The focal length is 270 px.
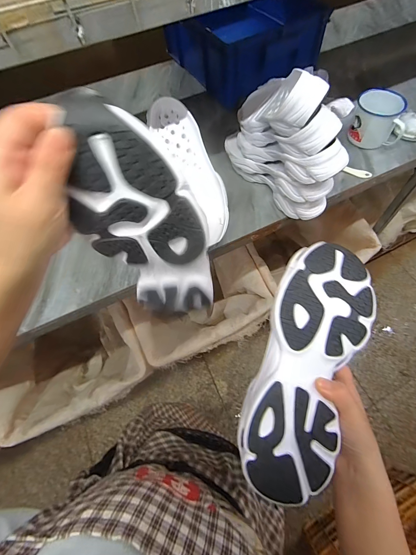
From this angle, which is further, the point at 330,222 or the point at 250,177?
the point at 330,222

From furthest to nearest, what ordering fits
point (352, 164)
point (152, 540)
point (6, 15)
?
1. point (352, 164)
2. point (6, 15)
3. point (152, 540)

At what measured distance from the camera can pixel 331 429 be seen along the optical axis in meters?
0.286

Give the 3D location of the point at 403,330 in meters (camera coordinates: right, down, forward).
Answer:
(1.027, 0.269, 1.381)

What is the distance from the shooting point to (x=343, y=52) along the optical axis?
0.844 m

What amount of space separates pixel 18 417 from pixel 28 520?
85.7 centimetres

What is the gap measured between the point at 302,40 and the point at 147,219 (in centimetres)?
81.6

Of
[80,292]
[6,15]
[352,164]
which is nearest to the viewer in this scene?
[6,15]

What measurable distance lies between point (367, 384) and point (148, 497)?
136.4cm

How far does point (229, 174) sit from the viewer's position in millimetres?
648

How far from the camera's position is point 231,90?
708 mm

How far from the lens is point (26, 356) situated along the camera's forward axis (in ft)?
3.531

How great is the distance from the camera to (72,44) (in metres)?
0.290

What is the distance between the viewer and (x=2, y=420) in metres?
0.921

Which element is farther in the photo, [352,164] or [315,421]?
[352,164]

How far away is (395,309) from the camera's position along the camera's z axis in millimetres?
1433

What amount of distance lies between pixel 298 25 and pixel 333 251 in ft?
2.409

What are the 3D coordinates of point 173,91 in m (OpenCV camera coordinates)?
(-0.109, -0.609, 0.845)

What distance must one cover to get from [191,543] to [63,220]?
271 mm

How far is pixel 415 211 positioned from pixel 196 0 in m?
1.399

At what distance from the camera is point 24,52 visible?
0.282m

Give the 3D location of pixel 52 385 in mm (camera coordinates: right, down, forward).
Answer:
(-569, 390, 1075)

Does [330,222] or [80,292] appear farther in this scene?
[330,222]
